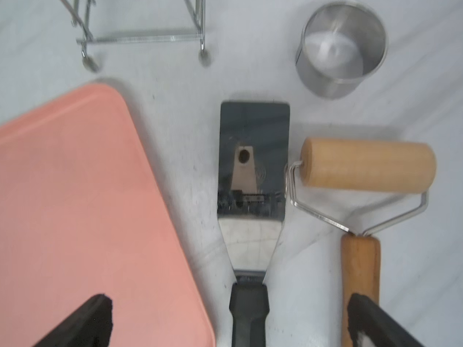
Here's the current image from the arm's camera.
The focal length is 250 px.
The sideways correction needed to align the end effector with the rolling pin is 8 cm to the right.
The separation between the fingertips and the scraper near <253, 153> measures 14 cm.
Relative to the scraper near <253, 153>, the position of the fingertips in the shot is lower.
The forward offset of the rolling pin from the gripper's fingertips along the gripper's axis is 11 cm.
